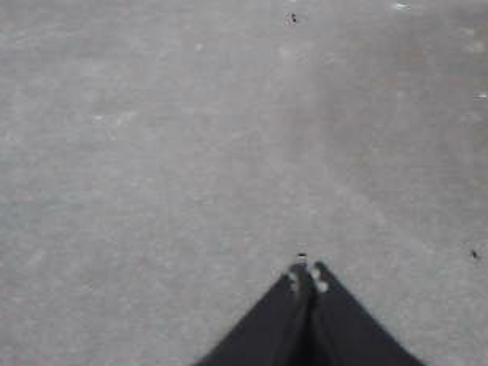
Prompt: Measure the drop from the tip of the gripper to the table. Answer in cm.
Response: 11.6cm.

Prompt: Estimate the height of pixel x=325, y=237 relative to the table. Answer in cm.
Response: 0.0cm.

